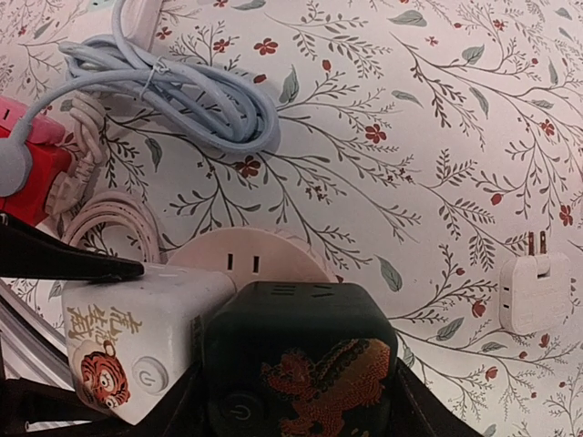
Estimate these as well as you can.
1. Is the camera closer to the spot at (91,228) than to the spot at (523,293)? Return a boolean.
false
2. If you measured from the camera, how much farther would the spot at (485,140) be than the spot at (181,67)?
approx. 3.4 centimetres
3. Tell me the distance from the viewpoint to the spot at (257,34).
approx. 21.2 centimetres
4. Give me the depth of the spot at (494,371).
approx. 18.1 centimetres
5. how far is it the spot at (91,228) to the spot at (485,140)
approx. 30.5 centimetres
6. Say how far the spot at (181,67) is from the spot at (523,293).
approx. 26.8 centimetres
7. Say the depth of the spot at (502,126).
approx. 19.7 centimetres
